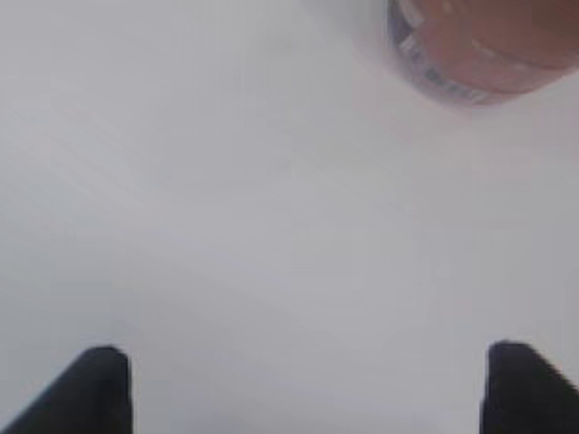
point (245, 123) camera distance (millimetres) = 274
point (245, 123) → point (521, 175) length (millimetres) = 88
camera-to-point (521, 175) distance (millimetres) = 287
